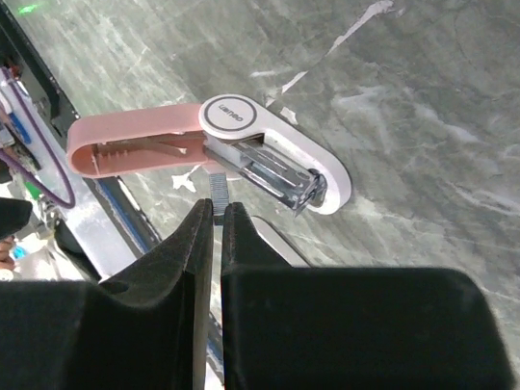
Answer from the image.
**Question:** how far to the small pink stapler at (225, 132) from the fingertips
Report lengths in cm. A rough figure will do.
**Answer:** It's 3cm.

